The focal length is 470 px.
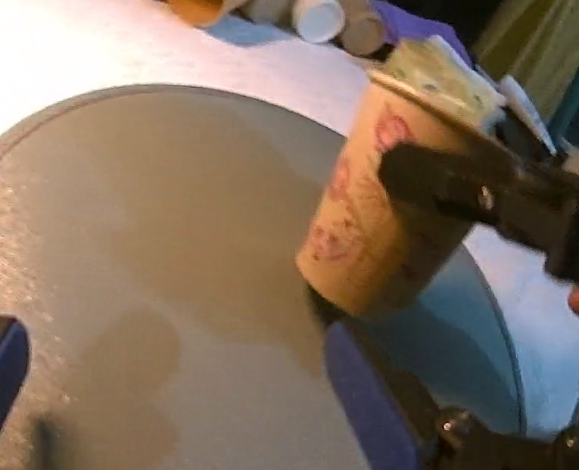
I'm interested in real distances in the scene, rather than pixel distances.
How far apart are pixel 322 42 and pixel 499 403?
1.240 feet

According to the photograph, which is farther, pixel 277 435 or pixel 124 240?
pixel 124 240

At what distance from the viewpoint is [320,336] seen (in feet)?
0.636

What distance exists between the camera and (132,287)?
162 mm

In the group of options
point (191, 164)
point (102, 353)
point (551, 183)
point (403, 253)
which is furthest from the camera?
point (191, 164)

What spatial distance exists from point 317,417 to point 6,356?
0.115 metres

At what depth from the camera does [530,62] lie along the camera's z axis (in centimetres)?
100.8

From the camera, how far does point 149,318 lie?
15.7cm

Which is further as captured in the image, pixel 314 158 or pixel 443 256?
pixel 314 158

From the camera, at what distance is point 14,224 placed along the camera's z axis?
0.492ft

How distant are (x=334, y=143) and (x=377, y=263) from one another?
0.162m

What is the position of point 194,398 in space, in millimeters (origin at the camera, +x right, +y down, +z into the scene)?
(-30, 55, 146)

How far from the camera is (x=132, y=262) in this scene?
16.9cm

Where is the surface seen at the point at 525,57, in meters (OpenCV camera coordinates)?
(0.624, -0.419, 1.003)

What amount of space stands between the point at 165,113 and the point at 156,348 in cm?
14.4

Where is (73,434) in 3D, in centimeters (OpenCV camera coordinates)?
(-6.0, 6.0, 11.7)

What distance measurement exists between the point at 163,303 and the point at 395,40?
1.580ft

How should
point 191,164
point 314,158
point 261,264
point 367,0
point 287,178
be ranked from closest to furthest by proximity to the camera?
point 261,264, point 191,164, point 287,178, point 314,158, point 367,0

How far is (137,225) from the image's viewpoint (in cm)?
18.2

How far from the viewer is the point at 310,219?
245 mm

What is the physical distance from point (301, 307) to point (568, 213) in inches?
4.85

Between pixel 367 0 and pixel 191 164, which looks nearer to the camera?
pixel 191 164

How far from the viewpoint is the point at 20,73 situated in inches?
8.23
